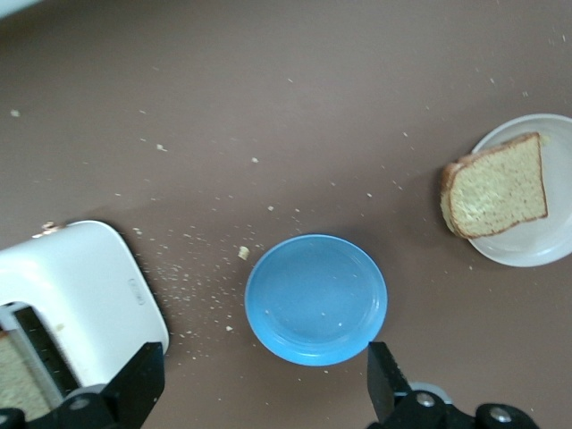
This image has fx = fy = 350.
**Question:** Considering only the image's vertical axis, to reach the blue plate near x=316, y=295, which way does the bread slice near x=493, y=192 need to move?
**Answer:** down

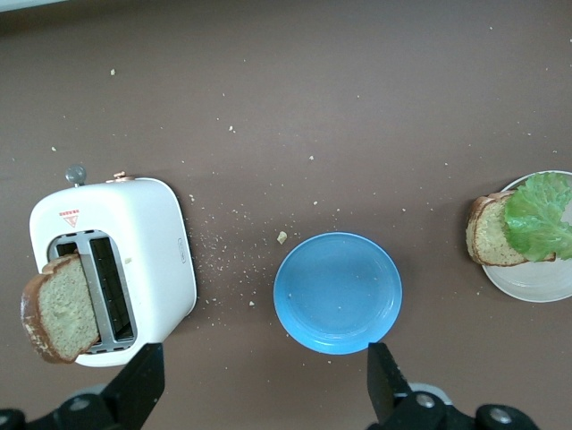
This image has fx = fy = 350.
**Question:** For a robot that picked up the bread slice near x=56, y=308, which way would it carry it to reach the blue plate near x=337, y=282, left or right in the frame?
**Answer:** right

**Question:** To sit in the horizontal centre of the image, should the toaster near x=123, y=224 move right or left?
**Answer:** right

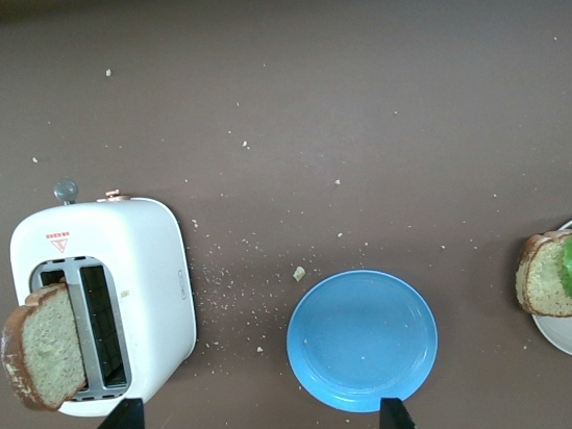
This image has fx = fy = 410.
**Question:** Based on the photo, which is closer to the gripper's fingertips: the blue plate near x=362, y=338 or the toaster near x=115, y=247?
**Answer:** the toaster

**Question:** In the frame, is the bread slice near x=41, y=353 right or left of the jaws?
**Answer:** left

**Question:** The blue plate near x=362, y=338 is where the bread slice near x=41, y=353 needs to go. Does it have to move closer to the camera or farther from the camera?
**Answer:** farther

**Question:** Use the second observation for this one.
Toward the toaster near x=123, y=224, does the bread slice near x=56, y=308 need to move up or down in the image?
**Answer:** up

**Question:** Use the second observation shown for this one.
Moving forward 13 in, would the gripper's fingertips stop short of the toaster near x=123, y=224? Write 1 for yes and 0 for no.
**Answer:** 0

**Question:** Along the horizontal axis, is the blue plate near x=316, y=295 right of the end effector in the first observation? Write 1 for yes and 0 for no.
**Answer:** 1

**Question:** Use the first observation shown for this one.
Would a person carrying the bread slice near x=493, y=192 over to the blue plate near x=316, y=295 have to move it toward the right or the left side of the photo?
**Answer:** left

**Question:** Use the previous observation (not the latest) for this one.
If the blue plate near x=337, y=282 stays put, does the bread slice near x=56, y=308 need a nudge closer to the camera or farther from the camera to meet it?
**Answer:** farther

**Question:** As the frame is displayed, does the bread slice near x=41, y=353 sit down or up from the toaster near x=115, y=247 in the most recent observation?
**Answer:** down

